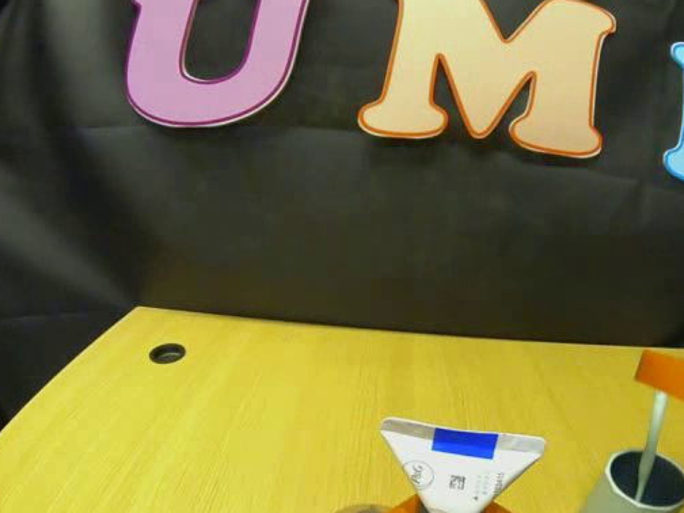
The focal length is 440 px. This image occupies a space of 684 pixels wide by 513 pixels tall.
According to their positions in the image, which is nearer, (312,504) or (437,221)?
(312,504)

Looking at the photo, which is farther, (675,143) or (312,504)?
(675,143)

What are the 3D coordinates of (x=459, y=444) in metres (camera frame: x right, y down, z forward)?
(0.035, 0.067, 0.121)

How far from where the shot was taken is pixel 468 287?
25.33 inches

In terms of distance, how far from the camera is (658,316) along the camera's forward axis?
636 mm

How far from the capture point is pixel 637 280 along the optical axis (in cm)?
61.5

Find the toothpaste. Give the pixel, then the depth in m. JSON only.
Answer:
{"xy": [459, 477], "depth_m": 0.112}

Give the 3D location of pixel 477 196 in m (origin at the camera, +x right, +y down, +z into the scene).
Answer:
(0.187, -0.101, 0.594)

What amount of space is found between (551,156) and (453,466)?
0.575m

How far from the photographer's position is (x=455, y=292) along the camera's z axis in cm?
64.7

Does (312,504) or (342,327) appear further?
(342,327)

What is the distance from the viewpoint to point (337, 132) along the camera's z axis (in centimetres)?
57.2

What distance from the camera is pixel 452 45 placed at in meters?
0.521

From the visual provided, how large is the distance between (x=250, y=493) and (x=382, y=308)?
39.0cm

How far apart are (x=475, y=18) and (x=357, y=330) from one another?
1.826ft

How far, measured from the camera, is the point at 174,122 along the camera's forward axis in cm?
56.7

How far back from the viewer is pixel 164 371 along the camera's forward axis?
533 mm

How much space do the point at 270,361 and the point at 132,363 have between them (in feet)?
0.665
